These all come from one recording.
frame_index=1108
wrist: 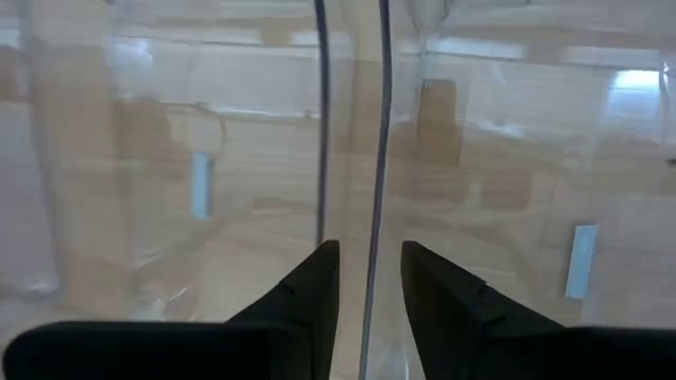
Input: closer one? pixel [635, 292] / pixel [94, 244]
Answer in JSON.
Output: {"result": "pixel [635, 292]"}
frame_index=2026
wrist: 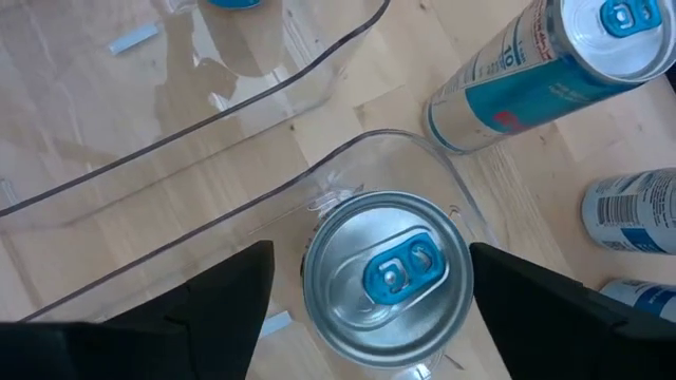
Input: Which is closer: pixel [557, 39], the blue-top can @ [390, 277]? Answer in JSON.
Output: {"result": "blue-top can @ [390, 277]"}
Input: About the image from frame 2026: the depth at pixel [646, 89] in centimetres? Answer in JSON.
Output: {"result_cm": 27.7}
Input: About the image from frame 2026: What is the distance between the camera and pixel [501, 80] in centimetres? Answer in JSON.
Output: {"result_cm": 15.9}
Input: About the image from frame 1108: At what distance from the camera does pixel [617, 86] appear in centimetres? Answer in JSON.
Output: {"result_cm": 15.0}
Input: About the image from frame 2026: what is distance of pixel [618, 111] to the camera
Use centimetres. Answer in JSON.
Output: {"result_cm": 27.2}
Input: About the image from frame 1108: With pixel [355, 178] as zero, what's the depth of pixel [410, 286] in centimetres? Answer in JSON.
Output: {"result_cm": -9.2}
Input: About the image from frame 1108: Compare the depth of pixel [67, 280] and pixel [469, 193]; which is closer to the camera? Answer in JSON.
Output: {"result": "pixel [469, 193]"}
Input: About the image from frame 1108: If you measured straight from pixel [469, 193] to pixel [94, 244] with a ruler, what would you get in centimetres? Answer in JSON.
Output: {"result_cm": 25.2}
